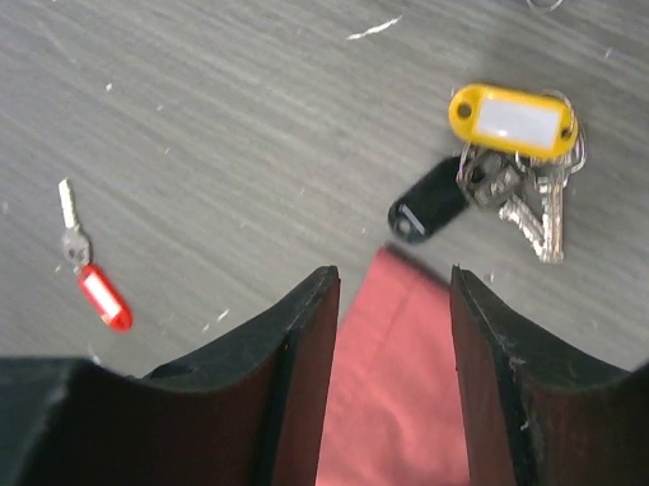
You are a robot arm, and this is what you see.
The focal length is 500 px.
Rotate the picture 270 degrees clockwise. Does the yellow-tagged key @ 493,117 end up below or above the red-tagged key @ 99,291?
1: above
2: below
1: above
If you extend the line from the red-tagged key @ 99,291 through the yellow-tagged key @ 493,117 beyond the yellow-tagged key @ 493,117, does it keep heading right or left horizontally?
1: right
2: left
1: right
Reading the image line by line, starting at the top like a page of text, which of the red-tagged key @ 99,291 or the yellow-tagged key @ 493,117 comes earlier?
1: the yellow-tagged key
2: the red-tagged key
1: the yellow-tagged key
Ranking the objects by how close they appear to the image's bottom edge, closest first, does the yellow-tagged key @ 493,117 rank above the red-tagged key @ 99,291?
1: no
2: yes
1: no
